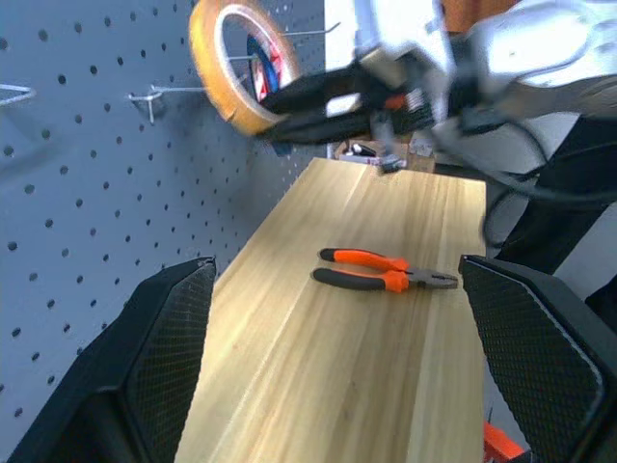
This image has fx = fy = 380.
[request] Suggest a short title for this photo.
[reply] Robot workbench beside a pegboard
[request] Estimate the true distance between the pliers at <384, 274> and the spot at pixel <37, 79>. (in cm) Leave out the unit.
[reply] 33.0
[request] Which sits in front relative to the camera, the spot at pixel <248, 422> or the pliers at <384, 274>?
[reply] spot at pixel <248, 422>
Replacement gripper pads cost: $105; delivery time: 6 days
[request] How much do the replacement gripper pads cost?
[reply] The replacement gripper pads cost $105.
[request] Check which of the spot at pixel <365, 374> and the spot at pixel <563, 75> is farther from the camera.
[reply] spot at pixel <365, 374>
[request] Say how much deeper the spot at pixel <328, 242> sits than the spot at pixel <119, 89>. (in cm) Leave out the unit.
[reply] 21.5
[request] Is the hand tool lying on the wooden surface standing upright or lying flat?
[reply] Lying flat
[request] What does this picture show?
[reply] A tilted view of a wooden workbench with orange-and-black pliers on it, next to a grey pegboard with hooks, while a blurry robot arm reaches near a roll of tape.
